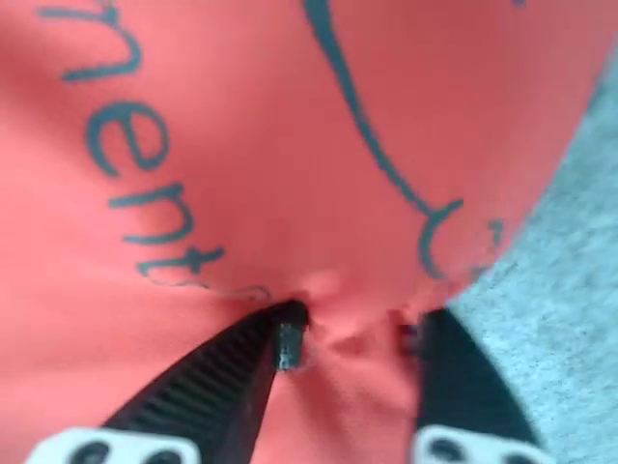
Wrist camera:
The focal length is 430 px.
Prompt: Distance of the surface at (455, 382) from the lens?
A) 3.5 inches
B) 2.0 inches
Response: A

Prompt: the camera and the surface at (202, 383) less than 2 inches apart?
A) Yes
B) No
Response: B

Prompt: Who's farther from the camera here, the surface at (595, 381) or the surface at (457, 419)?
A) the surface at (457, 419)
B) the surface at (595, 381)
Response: B

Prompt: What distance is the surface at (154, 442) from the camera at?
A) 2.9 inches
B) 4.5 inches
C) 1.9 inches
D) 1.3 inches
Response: A

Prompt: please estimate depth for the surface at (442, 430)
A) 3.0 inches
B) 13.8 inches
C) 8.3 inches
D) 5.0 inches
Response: A

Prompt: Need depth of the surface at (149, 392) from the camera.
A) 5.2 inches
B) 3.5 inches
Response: B

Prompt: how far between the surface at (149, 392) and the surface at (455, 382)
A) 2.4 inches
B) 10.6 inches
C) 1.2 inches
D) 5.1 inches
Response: A

